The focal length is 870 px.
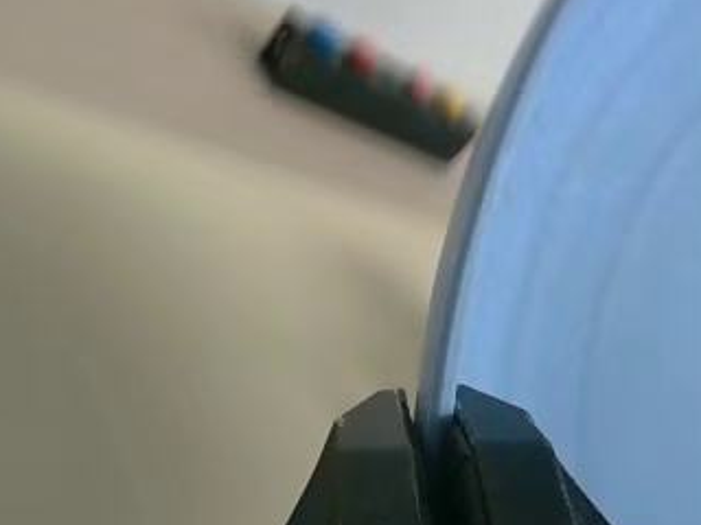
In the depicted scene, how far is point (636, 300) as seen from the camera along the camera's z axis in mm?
127

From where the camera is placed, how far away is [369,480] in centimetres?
7.5

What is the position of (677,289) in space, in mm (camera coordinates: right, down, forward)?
(49, 4, 131)

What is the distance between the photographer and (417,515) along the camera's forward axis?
7.1 cm

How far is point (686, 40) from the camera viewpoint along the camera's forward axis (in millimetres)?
127

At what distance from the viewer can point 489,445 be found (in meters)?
0.079

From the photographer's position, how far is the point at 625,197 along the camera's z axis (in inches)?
4.92

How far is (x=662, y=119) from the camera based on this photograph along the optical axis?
0.419 feet

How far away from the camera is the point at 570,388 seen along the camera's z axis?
121mm

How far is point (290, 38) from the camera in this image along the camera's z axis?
0.571 metres

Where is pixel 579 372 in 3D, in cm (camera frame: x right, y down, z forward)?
(3.2, 1.6, 12.3)
